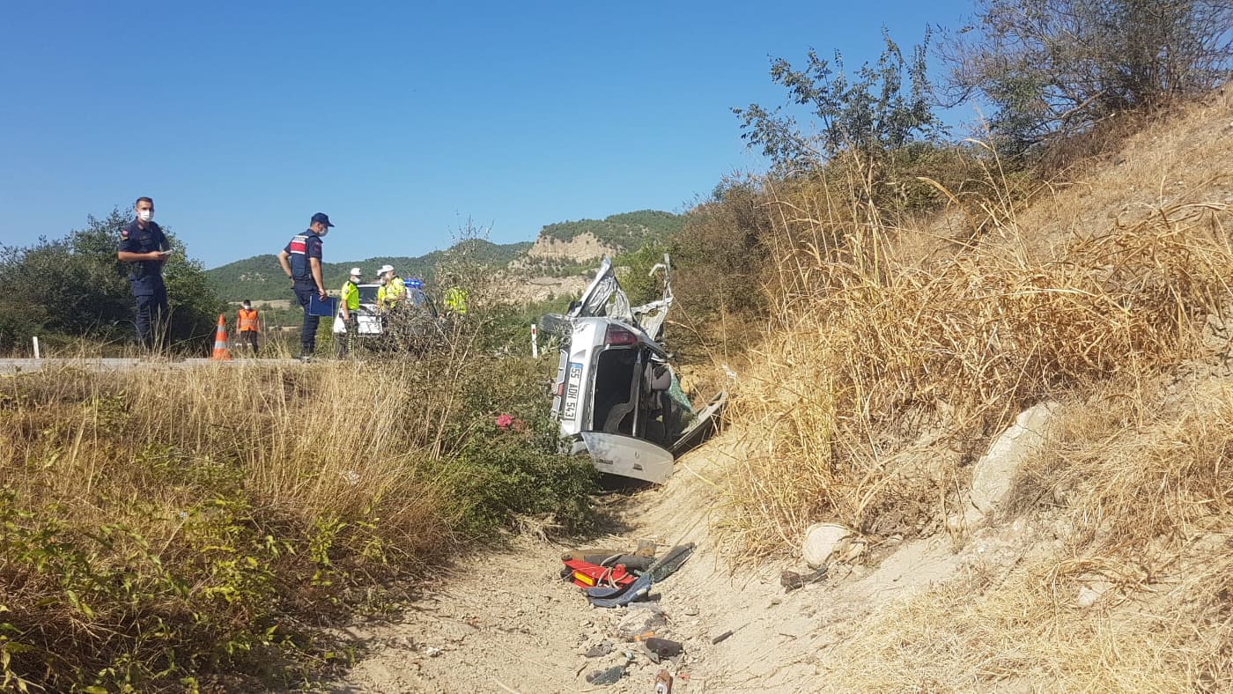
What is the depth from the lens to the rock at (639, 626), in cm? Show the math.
Opposite edges: (617, 625), (667, 623)
Real size across the line of sight ≈ 33.9 cm
Size in the image = √((667 − 617)² + (625 − 623)²) = 50 px
Focal length ≈ 840 px
Distance from the camera = focal length × real size / size in the image = 840 × 33.9 / 50 = 569.5 cm
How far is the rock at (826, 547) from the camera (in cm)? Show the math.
Opposite edges: (808, 565), (847, 527)
Real size across the line of sight ≈ 33.5 cm
Size in the image = √((847 − 808)² + (565 − 527)²) = 54 px
Distance from the camera = focal length × real size / size in the image = 840 × 33.5 / 54 = 521.1 cm
